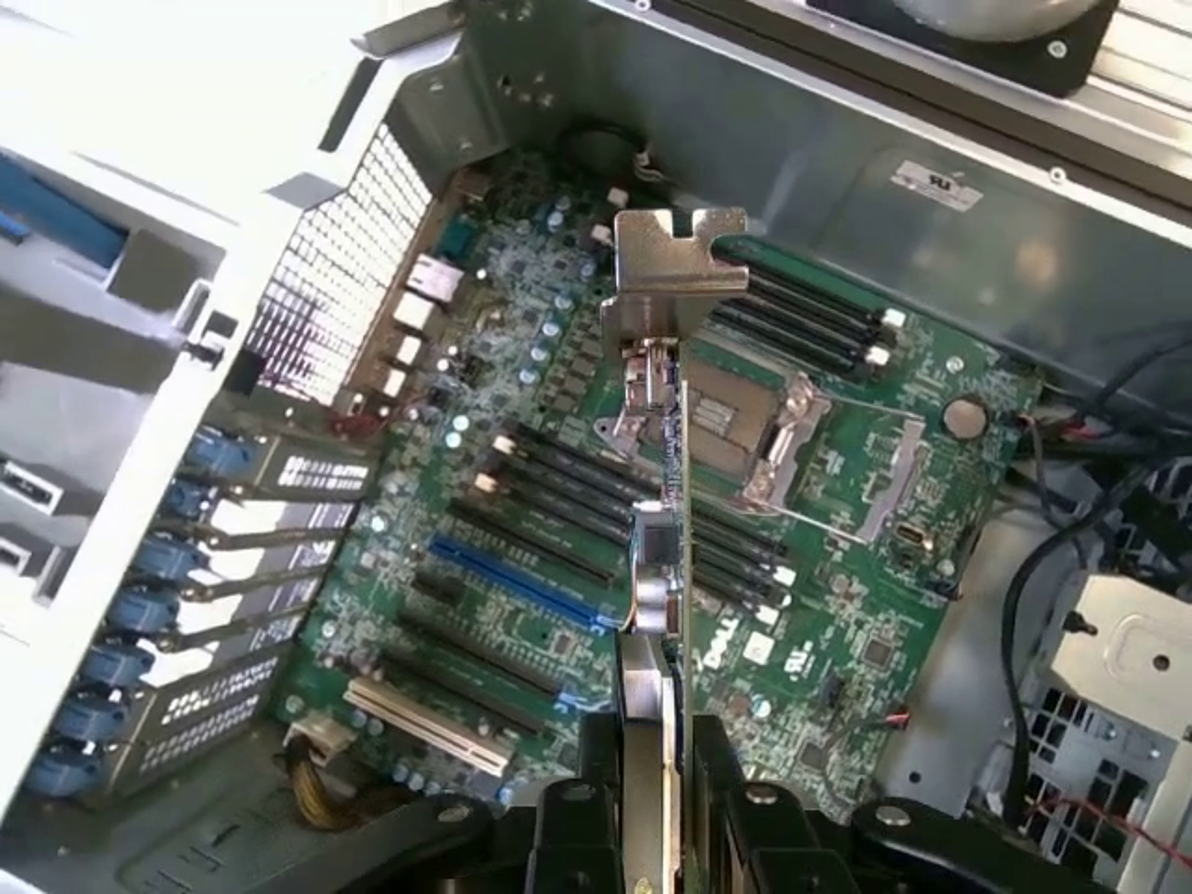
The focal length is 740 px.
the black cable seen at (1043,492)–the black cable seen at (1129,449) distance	0.056 m.
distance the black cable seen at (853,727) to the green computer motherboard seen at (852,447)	0.132 m.
